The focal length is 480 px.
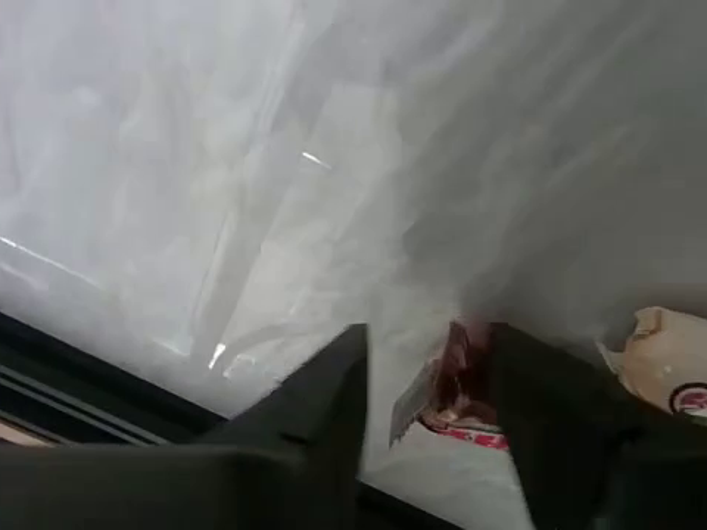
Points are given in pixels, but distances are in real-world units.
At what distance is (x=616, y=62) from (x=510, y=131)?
0.072 feet

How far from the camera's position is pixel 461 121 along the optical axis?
0.10 metres

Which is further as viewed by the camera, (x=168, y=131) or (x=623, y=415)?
(x=168, y=131)

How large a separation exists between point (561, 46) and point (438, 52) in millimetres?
22

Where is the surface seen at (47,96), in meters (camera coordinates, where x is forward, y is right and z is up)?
(0.123, -0.076, 0.042)

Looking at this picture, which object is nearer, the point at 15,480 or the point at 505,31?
the point at 15,480

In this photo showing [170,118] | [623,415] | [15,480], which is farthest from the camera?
[170,118]

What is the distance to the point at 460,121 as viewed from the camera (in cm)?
9.7

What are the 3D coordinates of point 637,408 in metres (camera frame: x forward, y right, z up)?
(0.064, 0.040, -0.020)

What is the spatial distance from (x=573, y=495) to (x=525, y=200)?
60 millimetres

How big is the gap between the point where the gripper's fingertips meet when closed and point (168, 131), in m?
0.08

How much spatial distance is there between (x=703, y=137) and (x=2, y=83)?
0.525ft

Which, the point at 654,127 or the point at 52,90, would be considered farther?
the point at 52,90

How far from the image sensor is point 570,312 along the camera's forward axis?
11.7 centimetres

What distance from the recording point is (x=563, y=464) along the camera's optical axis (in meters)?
0.07

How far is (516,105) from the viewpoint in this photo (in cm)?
9.2

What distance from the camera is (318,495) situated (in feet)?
0.20

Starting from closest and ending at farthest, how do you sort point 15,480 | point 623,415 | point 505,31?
point 15,480 → point 623,415 → point 505,31

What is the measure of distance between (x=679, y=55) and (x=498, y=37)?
0.102 feet

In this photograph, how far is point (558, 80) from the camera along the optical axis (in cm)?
8.7

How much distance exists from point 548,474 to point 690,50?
75 mm

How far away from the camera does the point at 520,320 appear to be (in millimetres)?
123

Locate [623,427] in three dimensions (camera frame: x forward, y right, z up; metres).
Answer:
(0.059, 0.035, -0.021)

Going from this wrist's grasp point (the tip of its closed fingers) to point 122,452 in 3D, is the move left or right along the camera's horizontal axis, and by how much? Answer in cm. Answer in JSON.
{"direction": "left", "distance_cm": 3.4}

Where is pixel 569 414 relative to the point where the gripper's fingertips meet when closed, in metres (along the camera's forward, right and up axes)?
(-0.042, 0.014, -0.001)

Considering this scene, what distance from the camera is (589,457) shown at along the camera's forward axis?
0.201ft

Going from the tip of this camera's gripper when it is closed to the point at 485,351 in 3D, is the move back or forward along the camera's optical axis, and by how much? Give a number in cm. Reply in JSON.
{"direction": "forward", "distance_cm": 2.1}
